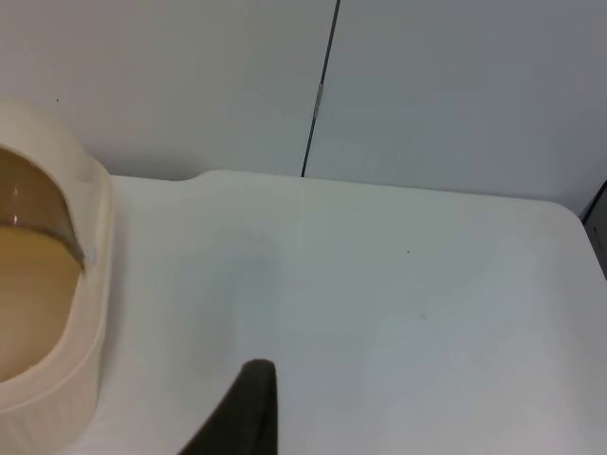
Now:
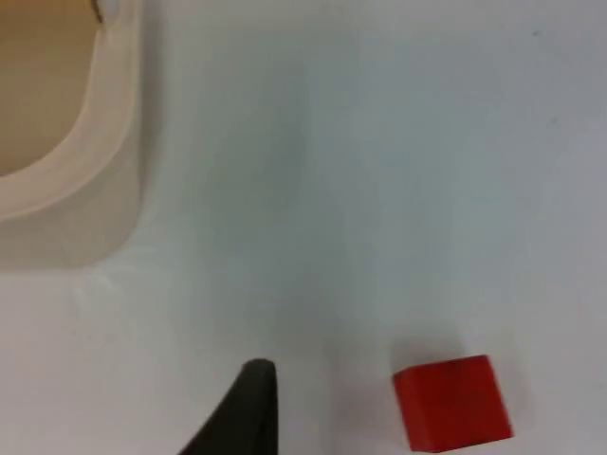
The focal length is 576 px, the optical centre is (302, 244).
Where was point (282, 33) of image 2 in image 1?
[216, 263]
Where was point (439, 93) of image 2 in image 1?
[335, 303]
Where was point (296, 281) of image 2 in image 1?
out of view
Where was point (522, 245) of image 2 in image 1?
[403, 419]
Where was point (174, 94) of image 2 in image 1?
[131, 311]
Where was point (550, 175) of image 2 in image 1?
[422, 363]
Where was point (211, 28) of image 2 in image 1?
[162, 261]
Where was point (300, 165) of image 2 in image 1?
[228, 362]
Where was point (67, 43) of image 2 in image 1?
[49, 276]
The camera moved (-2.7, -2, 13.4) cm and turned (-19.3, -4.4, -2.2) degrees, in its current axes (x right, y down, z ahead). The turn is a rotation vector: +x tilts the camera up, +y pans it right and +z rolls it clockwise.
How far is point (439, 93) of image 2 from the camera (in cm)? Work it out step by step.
Match in image 1: (335, 303)
Lens distortion: small
Corrected for the turn = (335, 303) rotated by (19.3, 4.4, 2.2) degrees = (383, 108)
Shift in x = 383 - 439 = -56 px
Pixels from centre = 383 - 302 = 81 px
Depth = (focal length * move right - pixels from centre * move ahead) / shift = (576 * (-2.7) - 81 * 13.4) / (-56) = (-1555.2 - 1085.4) / (-56) = -2640.6 / (-56) = 47.2 cm
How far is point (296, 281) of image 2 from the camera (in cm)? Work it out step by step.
Match in image 1: out of view, so can't triangulate
Depth by eye ≈ 40.3 cm
